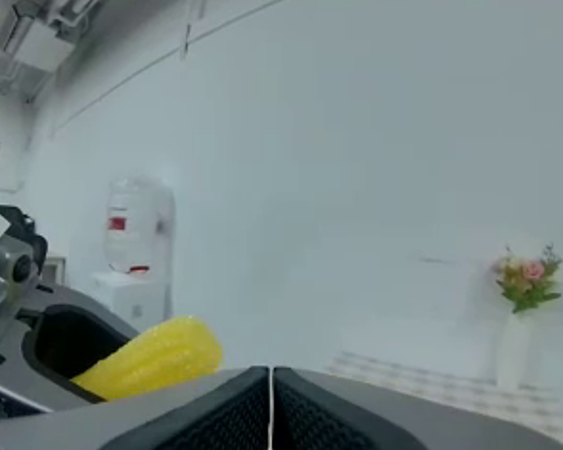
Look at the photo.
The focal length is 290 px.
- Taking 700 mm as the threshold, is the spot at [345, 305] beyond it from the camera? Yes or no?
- Yes.
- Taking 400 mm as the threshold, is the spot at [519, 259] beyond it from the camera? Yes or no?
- Yes.
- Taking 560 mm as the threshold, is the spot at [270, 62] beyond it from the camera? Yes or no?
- Yes.
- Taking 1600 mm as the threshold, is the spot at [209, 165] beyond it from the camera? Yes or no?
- No.
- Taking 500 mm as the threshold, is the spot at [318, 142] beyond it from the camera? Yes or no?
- Yes.
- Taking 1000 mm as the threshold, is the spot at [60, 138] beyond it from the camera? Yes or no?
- Yes.
